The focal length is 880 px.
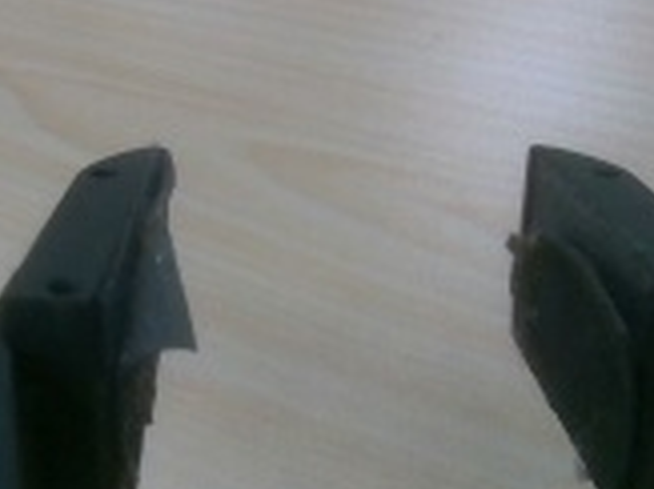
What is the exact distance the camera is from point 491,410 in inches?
6.42

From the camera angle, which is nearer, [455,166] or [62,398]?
[62,398]

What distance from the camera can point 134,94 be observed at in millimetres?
230

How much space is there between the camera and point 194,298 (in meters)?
0.181

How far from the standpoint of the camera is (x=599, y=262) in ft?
0.281

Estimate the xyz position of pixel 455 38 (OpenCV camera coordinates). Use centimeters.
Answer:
(3.7, -5.9, 24.8)

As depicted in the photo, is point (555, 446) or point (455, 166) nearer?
point (555, 446)

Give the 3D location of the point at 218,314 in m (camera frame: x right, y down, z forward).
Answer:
(-0.022, 0.014, 0.177)

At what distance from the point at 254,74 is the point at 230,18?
3.0 cm

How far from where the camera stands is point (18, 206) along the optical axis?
0.656ft

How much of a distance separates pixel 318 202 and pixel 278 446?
63 millimetres

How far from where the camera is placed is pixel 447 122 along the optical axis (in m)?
0.220

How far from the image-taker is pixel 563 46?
0.244 m

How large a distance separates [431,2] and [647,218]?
0.191 m

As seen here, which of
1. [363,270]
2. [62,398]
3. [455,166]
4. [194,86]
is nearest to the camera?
[62,398]

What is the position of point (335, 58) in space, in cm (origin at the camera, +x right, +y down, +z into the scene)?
(0.2, -5.2, 24.1)

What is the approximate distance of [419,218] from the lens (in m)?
0.197

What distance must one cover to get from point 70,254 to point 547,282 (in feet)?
0.165

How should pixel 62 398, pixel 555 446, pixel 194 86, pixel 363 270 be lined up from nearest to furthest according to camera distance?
pixel 62 398, pixel 555 446, pixel 363 270, pixel 194 86

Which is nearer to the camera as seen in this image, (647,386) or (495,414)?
(647,386)

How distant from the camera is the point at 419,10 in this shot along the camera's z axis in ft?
0.848
